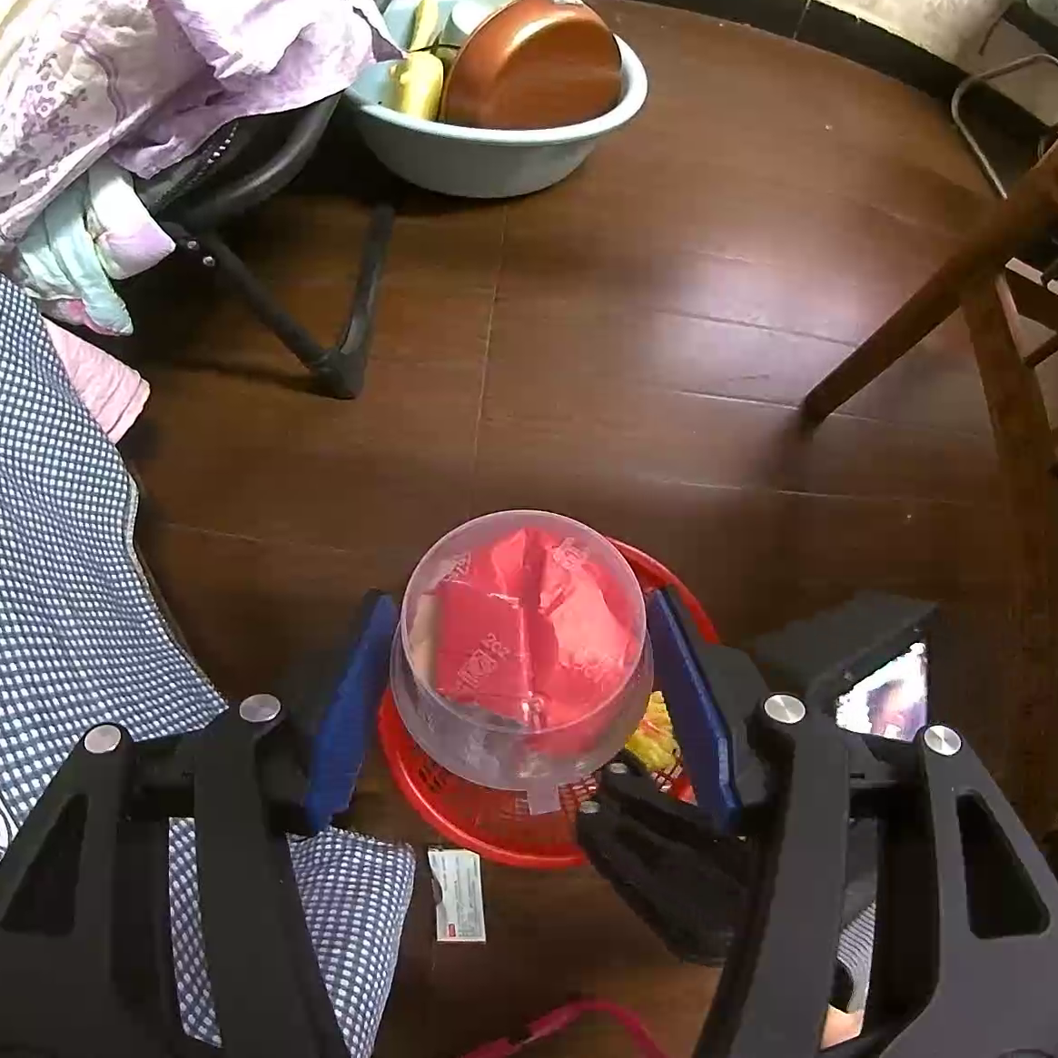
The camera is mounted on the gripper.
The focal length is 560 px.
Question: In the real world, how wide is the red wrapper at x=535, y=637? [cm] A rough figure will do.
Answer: 4 cm.

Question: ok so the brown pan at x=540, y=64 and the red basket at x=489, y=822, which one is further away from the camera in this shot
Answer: The brown pan.

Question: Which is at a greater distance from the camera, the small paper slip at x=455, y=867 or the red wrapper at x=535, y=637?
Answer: The small paper slip.

